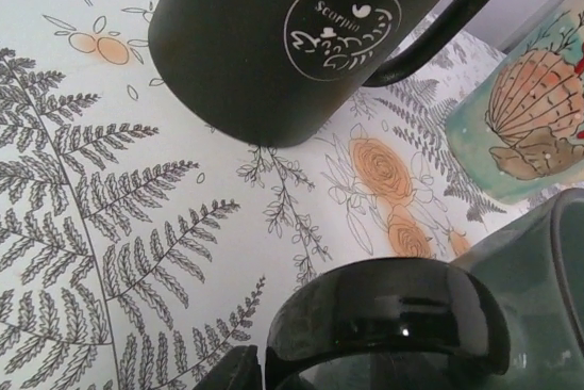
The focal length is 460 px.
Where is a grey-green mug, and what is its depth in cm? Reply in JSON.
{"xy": [548, 346], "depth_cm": 7.5}
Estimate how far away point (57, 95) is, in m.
0.142
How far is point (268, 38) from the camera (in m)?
0.143
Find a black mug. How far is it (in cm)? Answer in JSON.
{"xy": [282, 20], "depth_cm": 13.8}
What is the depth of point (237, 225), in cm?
15.7
